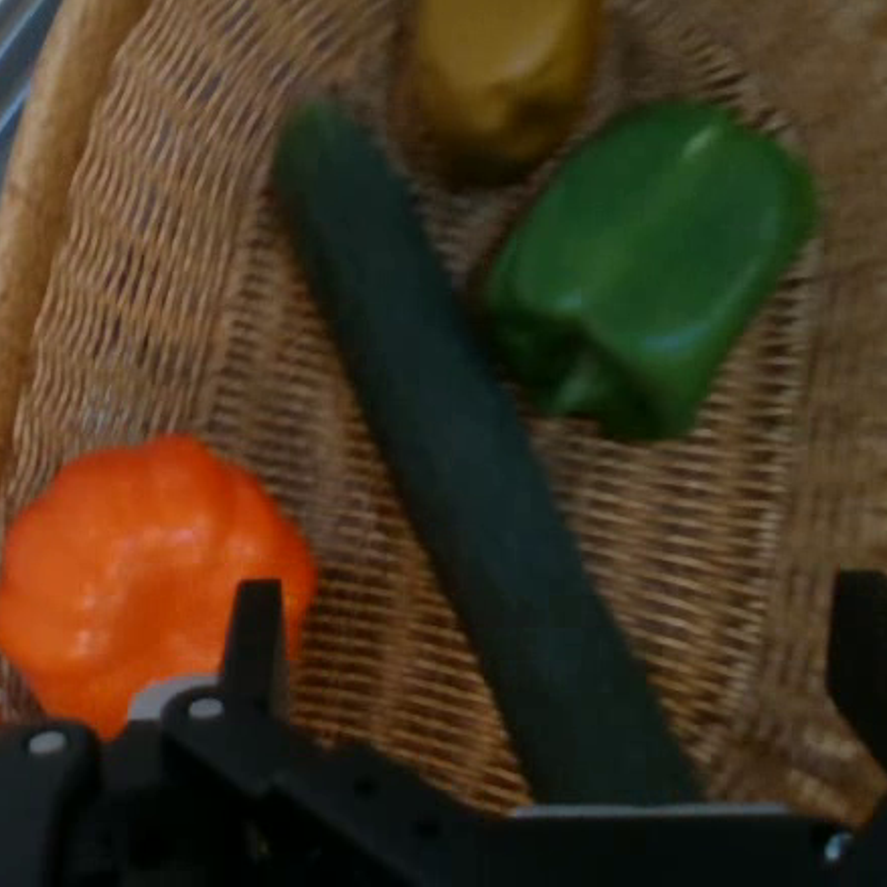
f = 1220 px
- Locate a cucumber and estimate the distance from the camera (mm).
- x=454, y=464, 304 mm
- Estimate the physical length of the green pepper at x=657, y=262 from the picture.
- 89 mm
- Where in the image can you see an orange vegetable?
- x=130, y=574
